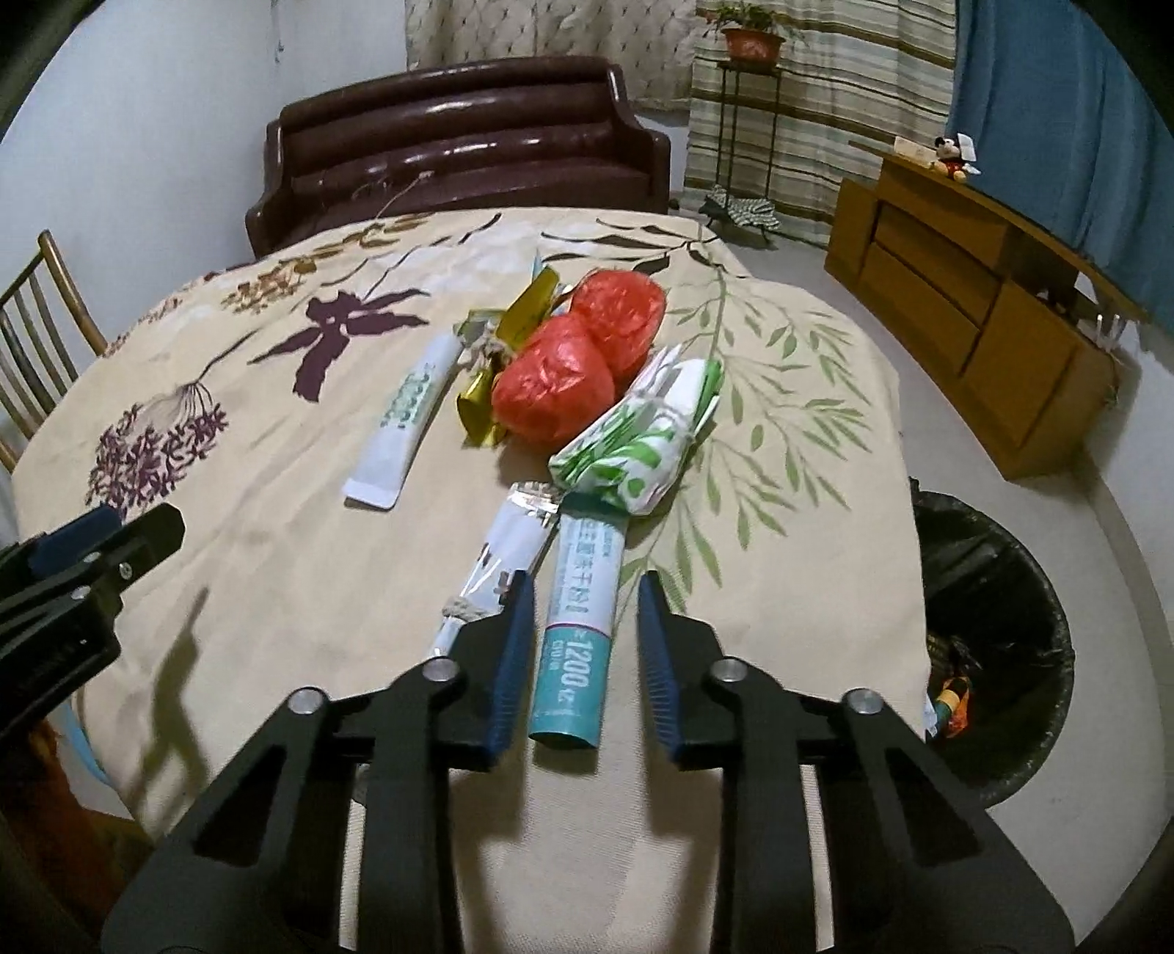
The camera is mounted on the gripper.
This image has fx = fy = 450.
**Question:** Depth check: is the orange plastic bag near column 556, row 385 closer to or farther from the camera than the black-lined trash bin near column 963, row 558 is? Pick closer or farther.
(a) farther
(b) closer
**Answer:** (b) closer

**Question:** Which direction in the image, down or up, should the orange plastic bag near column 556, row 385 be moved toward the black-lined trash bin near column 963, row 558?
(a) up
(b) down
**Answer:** (b) down

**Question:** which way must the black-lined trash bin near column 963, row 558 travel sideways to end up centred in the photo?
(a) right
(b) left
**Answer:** (b) left

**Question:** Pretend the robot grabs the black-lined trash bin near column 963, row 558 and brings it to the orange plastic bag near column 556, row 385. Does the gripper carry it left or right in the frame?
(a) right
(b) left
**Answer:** (b) left

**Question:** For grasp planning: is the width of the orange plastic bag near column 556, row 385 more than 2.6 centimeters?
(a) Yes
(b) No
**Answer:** (a) Yes

